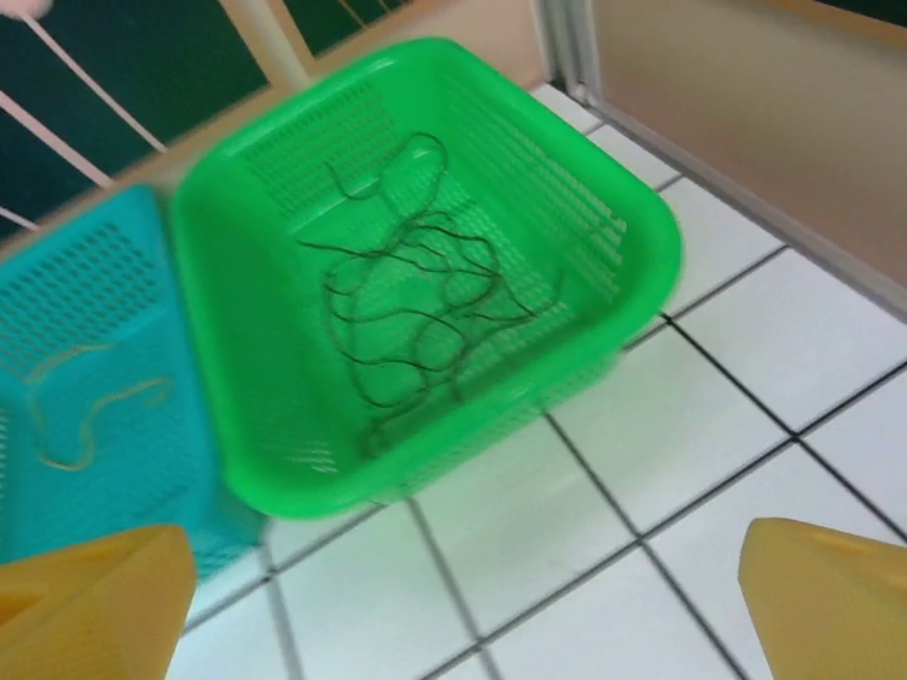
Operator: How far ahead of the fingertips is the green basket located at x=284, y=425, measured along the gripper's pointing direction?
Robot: 21.2 cm
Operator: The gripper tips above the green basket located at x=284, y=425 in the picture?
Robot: no
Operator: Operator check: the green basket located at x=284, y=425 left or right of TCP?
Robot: left
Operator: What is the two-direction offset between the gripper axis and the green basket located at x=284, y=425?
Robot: left by 10.5 cm, then down by 12.1 cm
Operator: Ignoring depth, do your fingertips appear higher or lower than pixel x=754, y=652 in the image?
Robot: higher
